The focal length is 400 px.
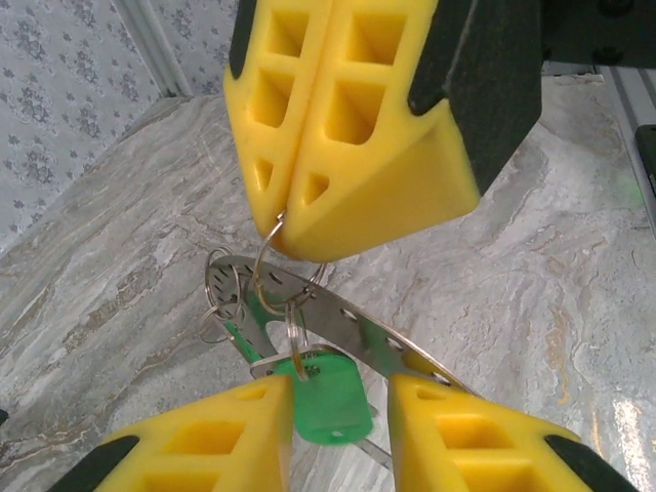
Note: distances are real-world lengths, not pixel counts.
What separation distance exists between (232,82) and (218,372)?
292 mm

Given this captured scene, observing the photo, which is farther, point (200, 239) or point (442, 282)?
point (200, 239)

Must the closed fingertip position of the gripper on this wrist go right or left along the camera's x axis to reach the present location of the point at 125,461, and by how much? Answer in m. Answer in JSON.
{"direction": "left", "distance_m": 0.031}

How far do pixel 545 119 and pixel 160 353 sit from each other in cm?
49.0

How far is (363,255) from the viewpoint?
386mm

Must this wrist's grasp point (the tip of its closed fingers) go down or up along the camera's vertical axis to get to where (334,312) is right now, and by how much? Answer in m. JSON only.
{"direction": "up", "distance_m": 0.019}

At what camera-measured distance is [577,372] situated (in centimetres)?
27.6

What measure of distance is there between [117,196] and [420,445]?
0.580 meters

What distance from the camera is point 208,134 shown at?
609 mm

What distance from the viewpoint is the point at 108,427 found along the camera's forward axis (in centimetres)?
31.6

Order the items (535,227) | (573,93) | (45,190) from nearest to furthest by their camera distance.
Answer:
1. (535,227)
2. (573,93)
3. (45,190)

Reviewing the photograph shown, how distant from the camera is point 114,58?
0.686m

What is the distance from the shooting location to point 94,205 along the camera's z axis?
0.538 meters

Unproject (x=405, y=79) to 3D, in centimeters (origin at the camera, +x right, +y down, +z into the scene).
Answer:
(1.1, -2.6, 6.1)

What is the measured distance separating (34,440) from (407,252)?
1.149ft

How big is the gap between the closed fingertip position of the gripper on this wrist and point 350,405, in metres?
0.013

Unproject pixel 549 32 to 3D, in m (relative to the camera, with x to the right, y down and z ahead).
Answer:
(0.053, -0.053, 0.098)

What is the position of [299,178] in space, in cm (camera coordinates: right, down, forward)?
(-0.6, -1.2, 7.4)

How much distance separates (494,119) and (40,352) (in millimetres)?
456

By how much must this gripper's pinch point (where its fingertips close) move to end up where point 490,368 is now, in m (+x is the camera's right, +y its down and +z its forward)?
(0.113, 0.053, 0.197)

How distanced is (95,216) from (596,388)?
0.564 meters

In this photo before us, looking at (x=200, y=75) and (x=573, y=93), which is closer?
(x=573, y=93)

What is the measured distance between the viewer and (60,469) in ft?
0.985

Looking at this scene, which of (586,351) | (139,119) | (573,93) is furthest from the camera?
(139,119)

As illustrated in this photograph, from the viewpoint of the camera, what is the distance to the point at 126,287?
0.419 m

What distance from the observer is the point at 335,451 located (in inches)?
10.67
